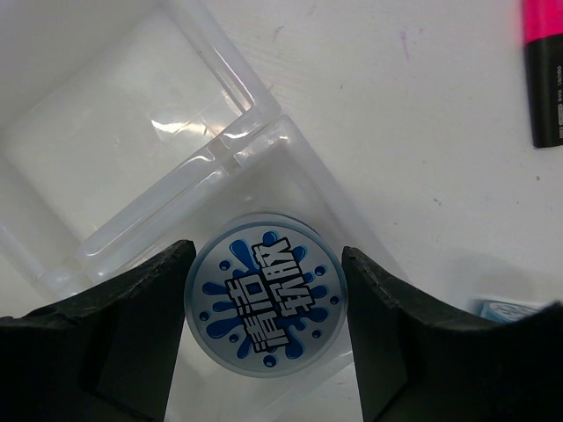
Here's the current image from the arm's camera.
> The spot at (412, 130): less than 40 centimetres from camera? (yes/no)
Yes
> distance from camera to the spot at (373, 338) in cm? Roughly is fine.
The spot at (373, 338) sits about 11 centimetres away.
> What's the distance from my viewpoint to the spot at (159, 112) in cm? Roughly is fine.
About 23 centimetres.
